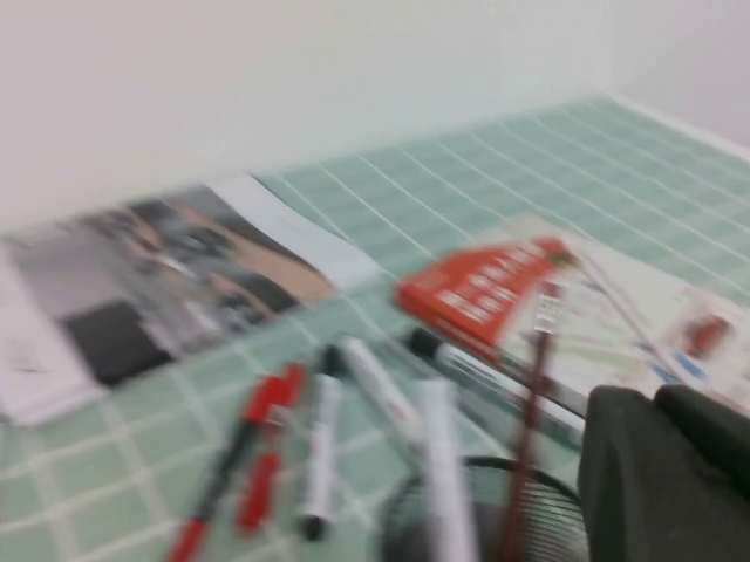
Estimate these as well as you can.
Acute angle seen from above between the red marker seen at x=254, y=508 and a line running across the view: 84 degrees
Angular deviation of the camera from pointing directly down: 56 degrees
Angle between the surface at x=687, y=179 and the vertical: 90 degrees
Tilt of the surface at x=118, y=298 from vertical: 89 degrees
